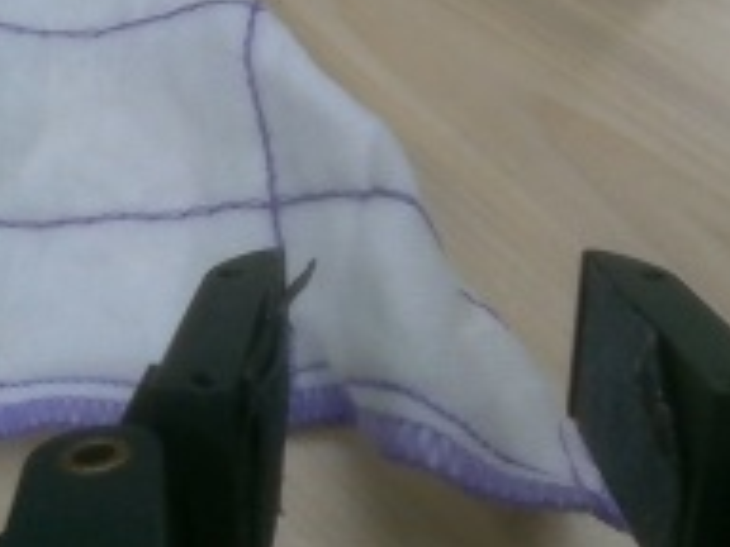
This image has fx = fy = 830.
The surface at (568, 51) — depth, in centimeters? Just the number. 20.8
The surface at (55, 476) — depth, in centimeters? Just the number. 6.5
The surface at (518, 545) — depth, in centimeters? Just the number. 15.2
